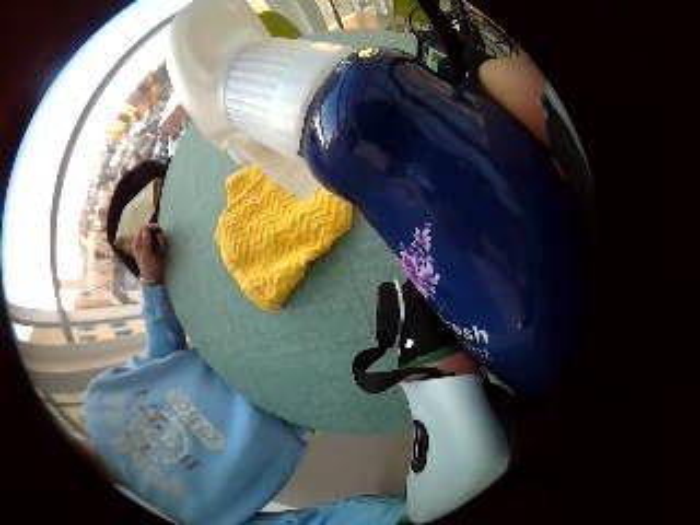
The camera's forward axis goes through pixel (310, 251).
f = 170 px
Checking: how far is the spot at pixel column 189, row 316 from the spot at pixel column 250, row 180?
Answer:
29 centimeters.
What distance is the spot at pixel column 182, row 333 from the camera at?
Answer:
35 centimeters.
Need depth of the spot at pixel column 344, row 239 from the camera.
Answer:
20 centimeters.
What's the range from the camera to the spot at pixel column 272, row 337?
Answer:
22 centimeters.
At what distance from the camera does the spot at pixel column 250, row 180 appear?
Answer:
24 centimeters.
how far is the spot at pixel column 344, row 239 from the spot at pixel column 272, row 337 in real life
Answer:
17 centimeters.
